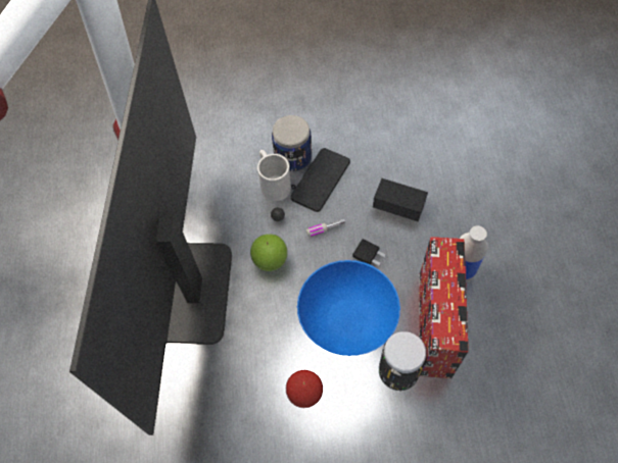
The offset in depth of the bowl near 348,308 relative to the box near 443,307 is 0.6 feet.
The phone near 320,179 appears at a camera distance of 4.7 feet.
From the lens, the jar near 401,361 is about 3.6 feet away.
The distance from the camera to the spot at pixel 323,196 comes out to 4.6 feet.
The distance separating the spot at pixel 323,196 and the jar near 401,361 is roughly 1.4 feet.
From the viewpoint of this photo, the spot at pixel 402,44 is 5.3 feet away.
Between the spot at pixel 606,113 and the spot at pixel 458,358, the object deeper in the scene is the spot at pixel 606,113.
